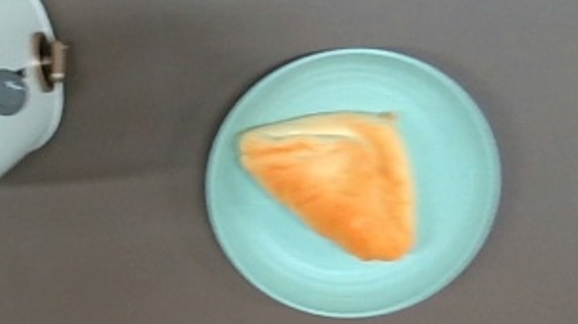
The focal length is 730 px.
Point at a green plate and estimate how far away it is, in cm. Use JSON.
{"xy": [277, 252], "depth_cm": 55.1}
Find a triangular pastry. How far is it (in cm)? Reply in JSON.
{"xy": [336, 167], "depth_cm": 48.5}
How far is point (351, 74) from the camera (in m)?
0.496
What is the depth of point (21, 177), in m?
0.556
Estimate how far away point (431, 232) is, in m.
0.531
